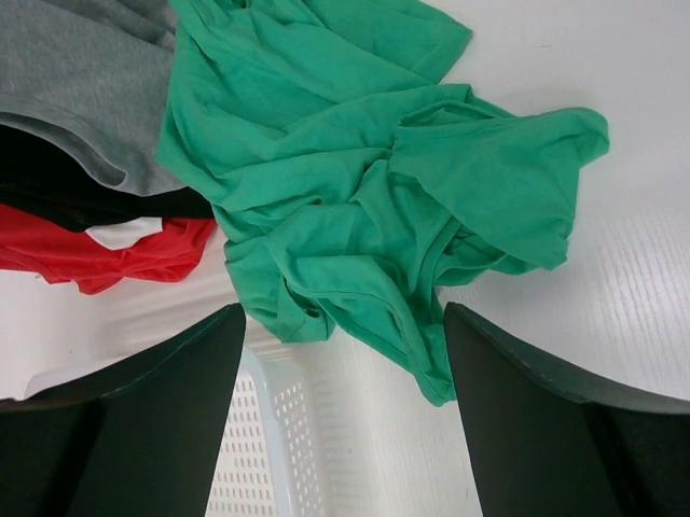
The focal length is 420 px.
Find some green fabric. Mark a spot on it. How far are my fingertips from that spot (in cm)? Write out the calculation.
Where the fingertips would meet: at (342, 313), depth ≈ 14.9 cm
Green fabric: at (364, 183), depth ≈ 33.5 cm
Ahead = object depth - fingertip depth = 33.5 - 14.9 = 18.6 cm
Right of the fingertips ≈ 1.6 cm
Down from the fingertips ≈ -8.2 cm
Straight-line distance = √(ahead² + right² + down²) = √(18.6² + 1.6² + (-8.2)²) = 20.4 cm
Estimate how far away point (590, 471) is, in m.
0.062
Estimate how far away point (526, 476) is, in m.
0.083
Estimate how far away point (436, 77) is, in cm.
35.1
